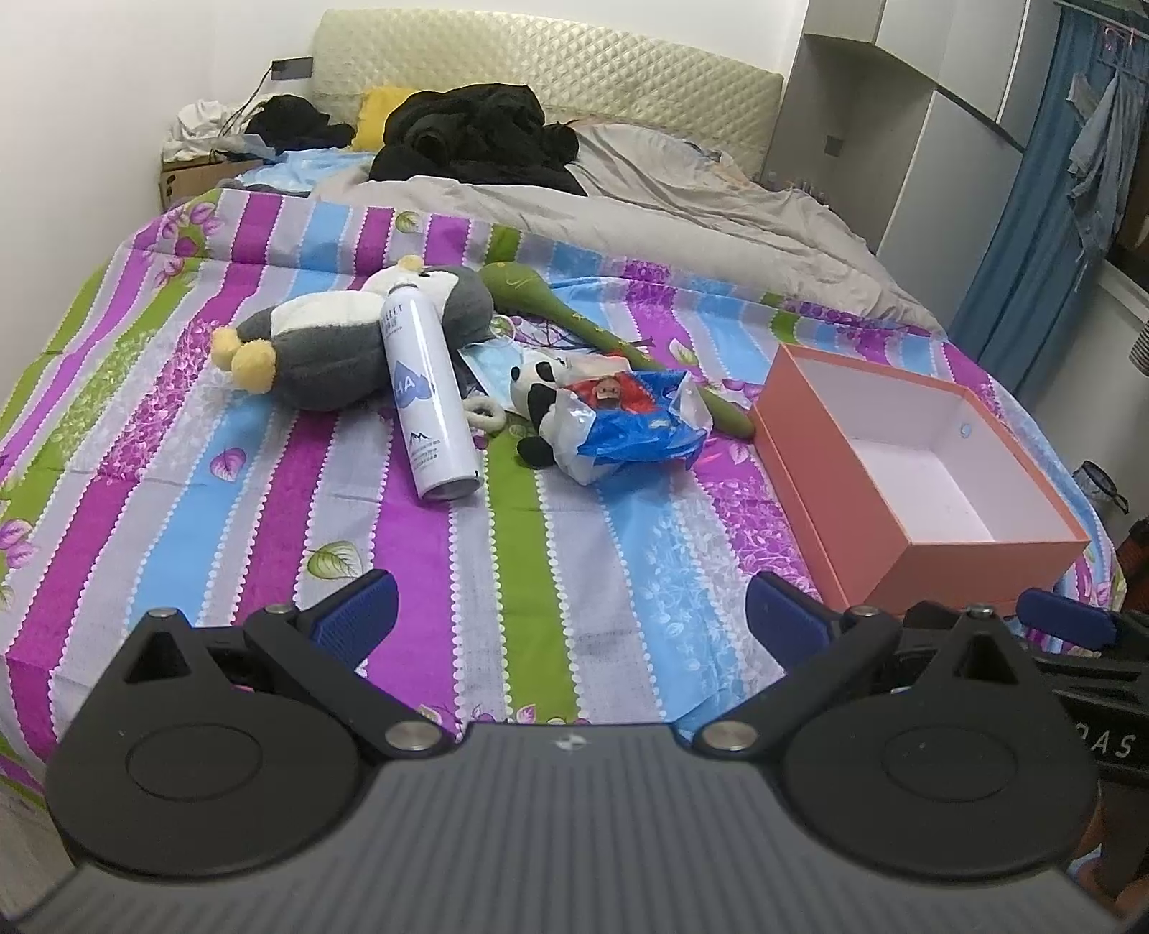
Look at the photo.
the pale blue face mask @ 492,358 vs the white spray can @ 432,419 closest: The white spray can.
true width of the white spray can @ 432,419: 2.3 inches.
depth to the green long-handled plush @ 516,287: 29.5 inches.
